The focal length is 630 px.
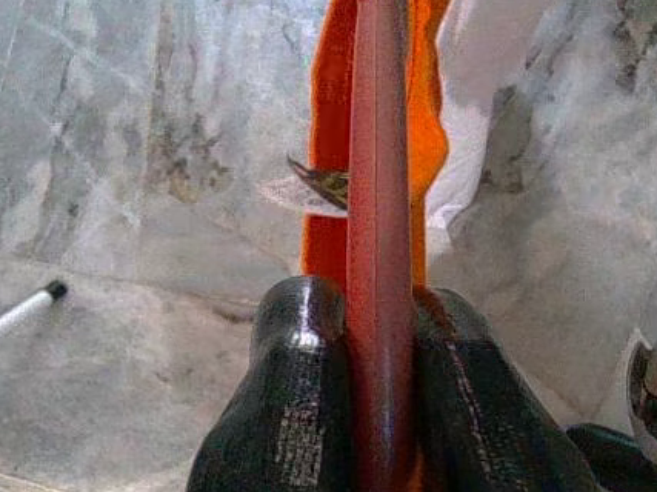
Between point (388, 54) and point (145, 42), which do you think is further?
point (145, 42)

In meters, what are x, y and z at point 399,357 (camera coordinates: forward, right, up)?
(0.074, 0.008, -0.013)

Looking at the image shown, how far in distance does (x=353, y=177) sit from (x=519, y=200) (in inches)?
33.98

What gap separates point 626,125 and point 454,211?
30.7 cm

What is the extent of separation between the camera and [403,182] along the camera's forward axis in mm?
87

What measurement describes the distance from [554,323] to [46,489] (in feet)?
2.221

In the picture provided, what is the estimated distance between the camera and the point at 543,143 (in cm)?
95.4

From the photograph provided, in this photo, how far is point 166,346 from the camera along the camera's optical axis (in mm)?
842

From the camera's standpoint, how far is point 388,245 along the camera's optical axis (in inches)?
3.18

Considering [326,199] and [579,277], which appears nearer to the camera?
[326,199]

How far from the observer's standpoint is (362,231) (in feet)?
0.271

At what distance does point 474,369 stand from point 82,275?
92.3cm

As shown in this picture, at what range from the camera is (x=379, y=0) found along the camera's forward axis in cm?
10.4

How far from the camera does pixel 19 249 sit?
0.945 metres

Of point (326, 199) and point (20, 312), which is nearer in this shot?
point (326, 199)

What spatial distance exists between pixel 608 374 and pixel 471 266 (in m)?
0.219

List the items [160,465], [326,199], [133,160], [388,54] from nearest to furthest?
1. [388,54]
2. [326,199]
3. [160,465]
4. [133,160]

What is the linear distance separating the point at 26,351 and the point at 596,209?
0.823 m

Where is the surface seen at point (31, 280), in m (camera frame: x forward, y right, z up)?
(0.915, -0.438, -0.052)

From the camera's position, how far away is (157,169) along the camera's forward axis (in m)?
0.998

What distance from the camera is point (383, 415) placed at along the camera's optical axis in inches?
2.76

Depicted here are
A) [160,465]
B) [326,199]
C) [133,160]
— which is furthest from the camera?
[133,160]

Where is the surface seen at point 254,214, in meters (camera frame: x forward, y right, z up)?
(0.936, -0.110, 0.046)
